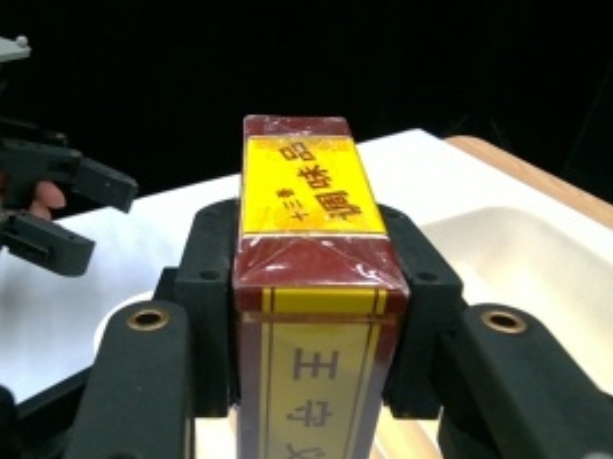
Quick one: depth of the box near <308, 180>? Tell me briefly.
Maybe 4.0 inches.
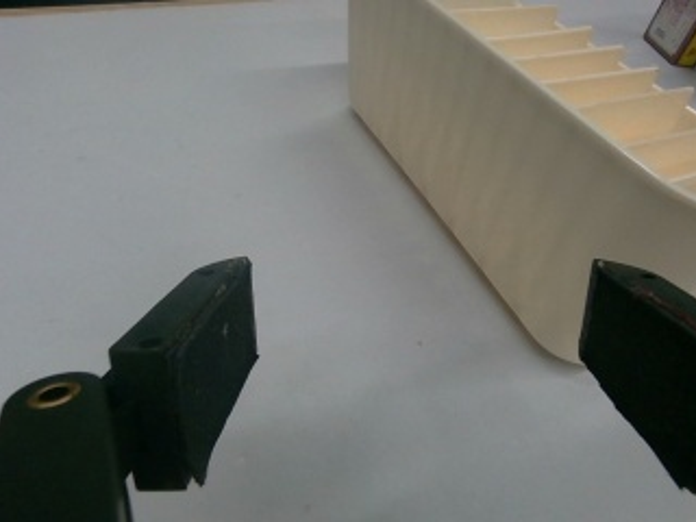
Quick one: depth of the surface at <1, 183>? Tell me briefly.
Maybe 9.9 inches.
